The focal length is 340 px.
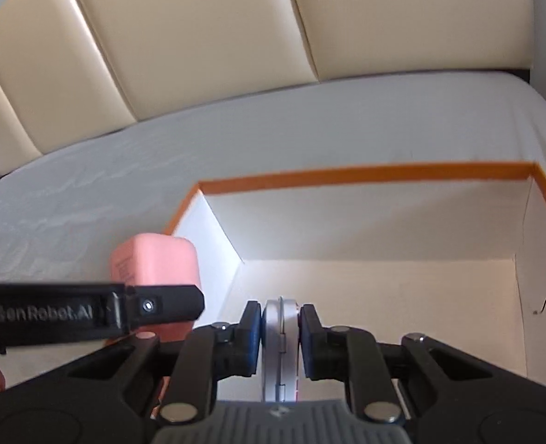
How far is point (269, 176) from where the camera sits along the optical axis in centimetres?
28.1

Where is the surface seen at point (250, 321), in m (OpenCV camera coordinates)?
(-0.008, 0.033, 0.111)

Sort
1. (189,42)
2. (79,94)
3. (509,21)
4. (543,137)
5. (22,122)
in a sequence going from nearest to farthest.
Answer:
(543,137)
(509,21)
(189,42)
(79,94)
(22,122)

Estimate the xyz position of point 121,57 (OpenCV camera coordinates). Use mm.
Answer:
(-353, -384, 690)

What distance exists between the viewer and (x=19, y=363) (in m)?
0.373

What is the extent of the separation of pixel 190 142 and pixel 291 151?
0.758 feet

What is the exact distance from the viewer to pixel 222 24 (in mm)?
603

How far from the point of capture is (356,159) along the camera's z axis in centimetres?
44.8

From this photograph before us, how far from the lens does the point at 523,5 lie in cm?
41.1

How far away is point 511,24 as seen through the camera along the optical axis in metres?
0.449

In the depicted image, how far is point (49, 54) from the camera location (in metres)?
0.694

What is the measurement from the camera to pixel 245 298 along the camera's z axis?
34.8 centimetres

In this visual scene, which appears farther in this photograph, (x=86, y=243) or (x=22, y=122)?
(x=22, y=122)

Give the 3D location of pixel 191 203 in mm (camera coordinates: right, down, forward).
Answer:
(-75, -17, 312)

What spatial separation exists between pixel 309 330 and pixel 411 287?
22.3 centimetres

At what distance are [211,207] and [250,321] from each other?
22.5 cm

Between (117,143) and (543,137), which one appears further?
(117,143)

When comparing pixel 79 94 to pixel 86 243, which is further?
pixel 79 94

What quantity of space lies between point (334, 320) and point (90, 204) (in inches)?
20.84

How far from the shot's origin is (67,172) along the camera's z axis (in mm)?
792

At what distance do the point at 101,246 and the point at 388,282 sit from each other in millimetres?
422

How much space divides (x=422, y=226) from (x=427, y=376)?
22.3 centimetres

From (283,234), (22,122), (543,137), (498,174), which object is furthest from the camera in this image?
(22,122)
